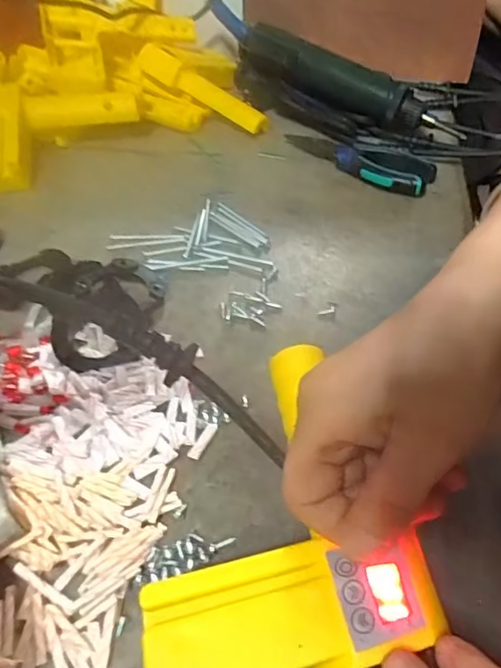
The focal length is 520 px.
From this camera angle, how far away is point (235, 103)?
0.559 metres

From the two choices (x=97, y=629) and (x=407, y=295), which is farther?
(x=407, y=295)

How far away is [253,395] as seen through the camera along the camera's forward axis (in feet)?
1.072

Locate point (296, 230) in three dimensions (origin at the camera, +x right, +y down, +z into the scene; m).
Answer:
(0.043, -0.089, 0.450)

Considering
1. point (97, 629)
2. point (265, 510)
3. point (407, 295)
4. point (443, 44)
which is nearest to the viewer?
point (97, 629)

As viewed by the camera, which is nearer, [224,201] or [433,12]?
[224,201]

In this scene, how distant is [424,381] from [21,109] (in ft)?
1.633

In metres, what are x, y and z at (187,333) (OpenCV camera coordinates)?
(-0.040, 0.000, 0.371)

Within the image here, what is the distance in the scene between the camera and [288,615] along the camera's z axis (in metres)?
0.192

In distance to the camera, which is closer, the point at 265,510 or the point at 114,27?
the point at 265,510

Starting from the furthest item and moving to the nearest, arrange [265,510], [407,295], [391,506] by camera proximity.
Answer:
[407,295] > [265,510] > [391,506]

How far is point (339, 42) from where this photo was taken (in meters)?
0.658

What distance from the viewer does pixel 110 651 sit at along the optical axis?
239 millimetres

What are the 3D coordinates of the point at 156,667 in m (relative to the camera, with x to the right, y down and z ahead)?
(-0.032, 0.118, 0.186)

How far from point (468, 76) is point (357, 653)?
736 millimetres

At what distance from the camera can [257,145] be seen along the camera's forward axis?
0.545 m

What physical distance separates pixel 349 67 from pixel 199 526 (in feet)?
1.577

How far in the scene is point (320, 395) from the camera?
185mm

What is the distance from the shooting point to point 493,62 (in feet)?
3.091

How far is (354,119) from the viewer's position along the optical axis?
538 mm

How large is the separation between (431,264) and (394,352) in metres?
0.246

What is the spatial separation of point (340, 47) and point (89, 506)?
2.062 ft

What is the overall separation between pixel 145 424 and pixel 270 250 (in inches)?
7.17
